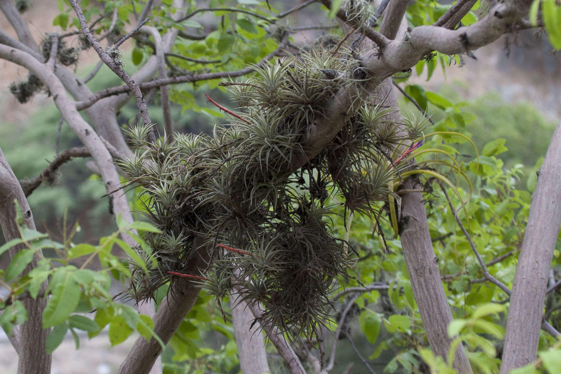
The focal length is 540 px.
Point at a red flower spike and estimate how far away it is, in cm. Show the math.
Pixel: (225, 109)
Endpoints: (205, 95), (249, 123)
Size in the image = √((249 - 205)² + (123 - 95)²) = 52 px
True size ≈ 7.8 cm
Distance from the camera = focal length · true size / size in the image = 540 · 7.8 / 52 = 81.0 cm
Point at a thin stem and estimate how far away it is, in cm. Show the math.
Pixel: (473, 247)
Endpoints: (438, 182), (509, 295)
Size in the image = √((509 - 438)² + (295 - 182)²) = 133 px
True size ≈ 27.5 cm
Distance from the camera = focal length · true size / size in the image = 540 · 27.5 / 133 = 111.7 cm
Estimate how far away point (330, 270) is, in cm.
84.2
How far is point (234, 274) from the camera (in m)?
0.83
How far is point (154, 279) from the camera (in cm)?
86.6
